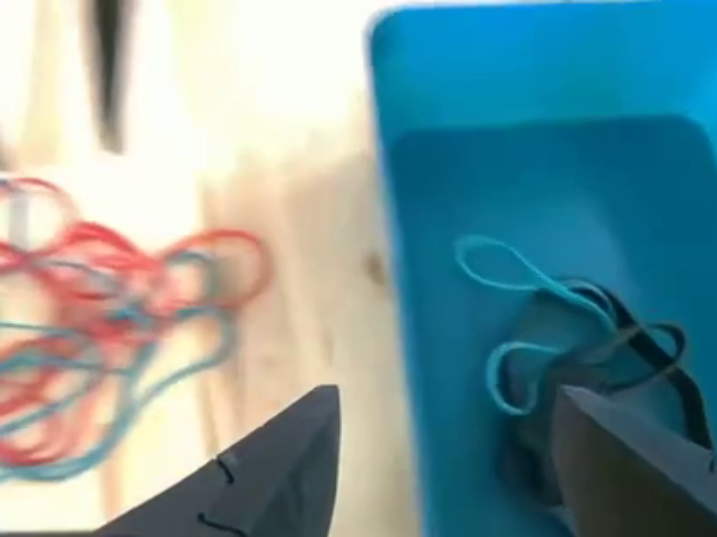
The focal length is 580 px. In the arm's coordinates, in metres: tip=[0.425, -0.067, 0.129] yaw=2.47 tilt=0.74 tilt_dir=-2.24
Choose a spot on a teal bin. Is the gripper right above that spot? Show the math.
Teal bin: at (621, 134)
Where the gripper would land: (429, 486)
Offset right in the picture ≈ 0.101 m
Offset up in the picture ≈ 0.175 m
Picture right, in the arm's axes = (cos(yaw), sin(yaw)) = (cos(2.47), sin(2.47)) = (-0.783, 0.622)
Picture up, in the arm's axes = (-sin(yaw), cos(yaw)) = (-0.622, -0.783)
Move = offset right × picture right + offset up × picture up = 0.101 × (-0.783, 0.622) + 0.175 × (-0.622, -0.783) = (-0.188, -0.074) m
Goal = tip + move = (0.425, -0.067) + (-0.188, -0.074) = (0.237, -0.141) m
Distance to move = √((-0.188)² + (-0.074)²) = 0.202 m
Lined up (within 0.02 m)? 0.202 ≥ 0.02, so no
